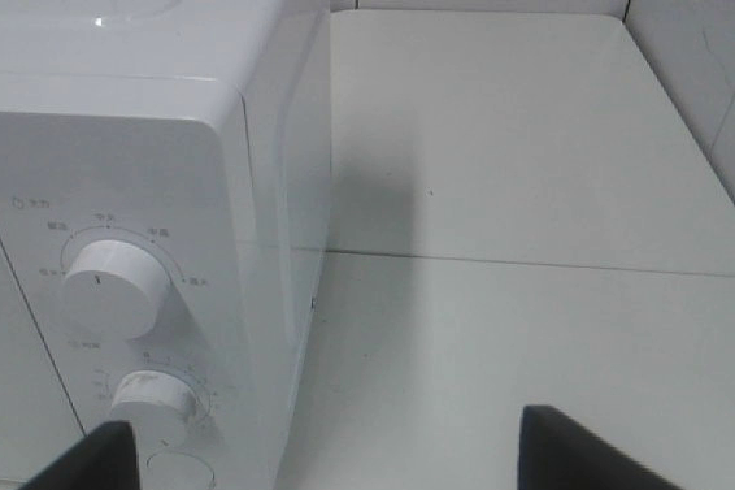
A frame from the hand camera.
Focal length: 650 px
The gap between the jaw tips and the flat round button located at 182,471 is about 23.7 centimeters.
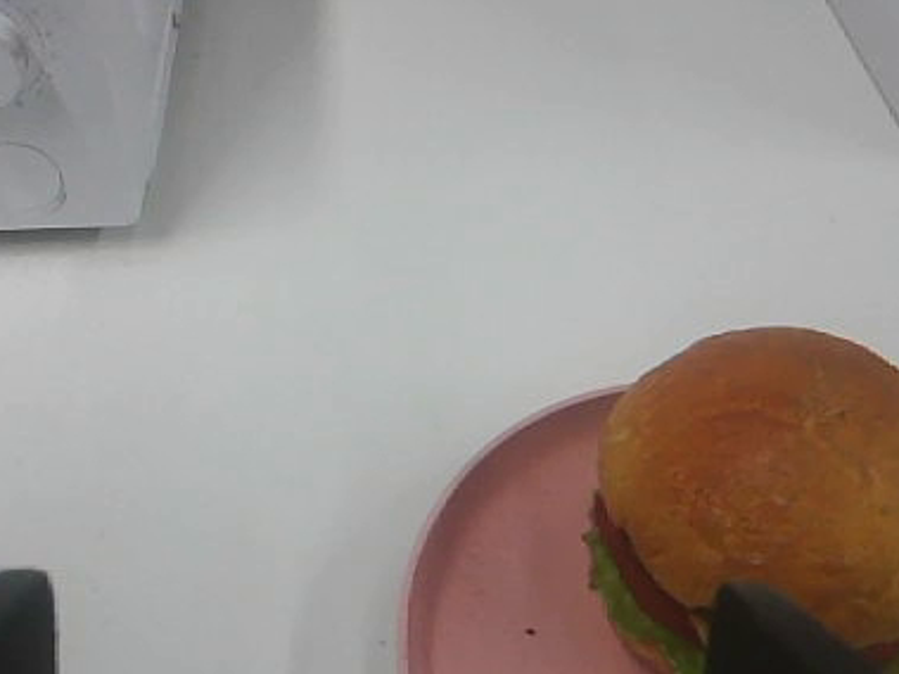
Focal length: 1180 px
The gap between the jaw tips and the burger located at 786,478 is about 20.9 centimeters.
